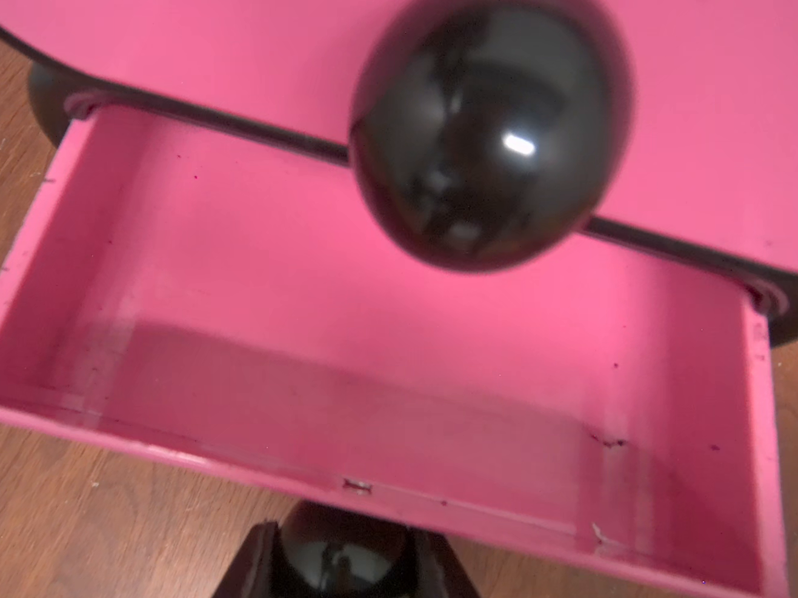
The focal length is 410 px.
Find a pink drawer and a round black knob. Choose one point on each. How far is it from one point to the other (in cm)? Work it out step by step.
Pink drawer: at (210, 326), depth ≈ 10.5 cm
Round black knob: at (343, 566), depth ≈ 7.7 cm
Gap across the image ≈ 5.5 cm
Depth gap = 10.5 − 7.7 = 2.8 cm
Total distance = √(gap across the image² + depth gap²) = √(5.5² + 2.8²) = 6.2 cm
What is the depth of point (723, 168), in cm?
6.7
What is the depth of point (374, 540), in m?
0.080
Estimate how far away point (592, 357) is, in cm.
11.1
